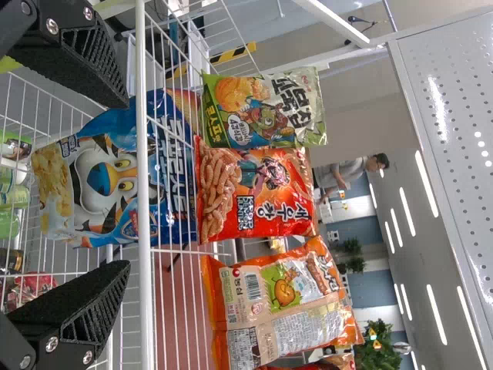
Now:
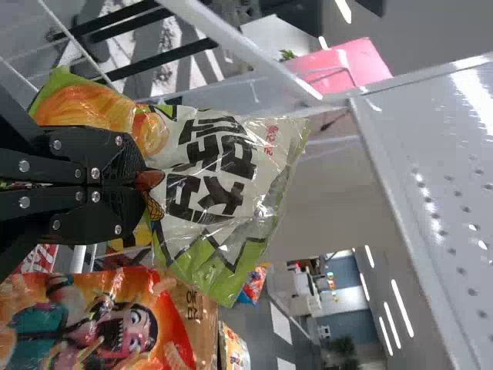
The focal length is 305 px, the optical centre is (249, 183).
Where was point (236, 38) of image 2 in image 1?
[327, 10]
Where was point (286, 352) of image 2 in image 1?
hidden
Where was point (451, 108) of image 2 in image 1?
[454, 47]
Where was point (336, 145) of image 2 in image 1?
[359, 59]
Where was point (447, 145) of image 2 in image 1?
[447, 72]
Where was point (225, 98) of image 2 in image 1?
[250, 14]
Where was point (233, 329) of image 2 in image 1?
hidden
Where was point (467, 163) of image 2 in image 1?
[456, 83]
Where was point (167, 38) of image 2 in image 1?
out of view
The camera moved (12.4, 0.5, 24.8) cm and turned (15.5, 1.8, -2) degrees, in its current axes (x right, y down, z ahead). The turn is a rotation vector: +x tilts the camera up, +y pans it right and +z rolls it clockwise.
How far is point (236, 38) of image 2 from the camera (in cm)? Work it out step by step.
Same point in image 1: (327, 10)
Lens distortion: small
Without the rotation = (327, 10) rotated by (-15.5, -1.8, 2) degrees = (313, 110)
Disparity in x = 313 - 236 = 77 px
Pixels from centre = 313 - 249 = 64 px
Depth = (focal length * move right - pixels from centre * move ahead) / disparity = (305 * 12.4 - 64 * 24.8) / 77 = (3782 - 1587.2) / 77 = 2194.8 / 77 = 28.5 cm
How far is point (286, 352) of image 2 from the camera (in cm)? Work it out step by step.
Same point in image 1: hidden, so can't triangulate
Depth by eye ≈ 584.4 cm
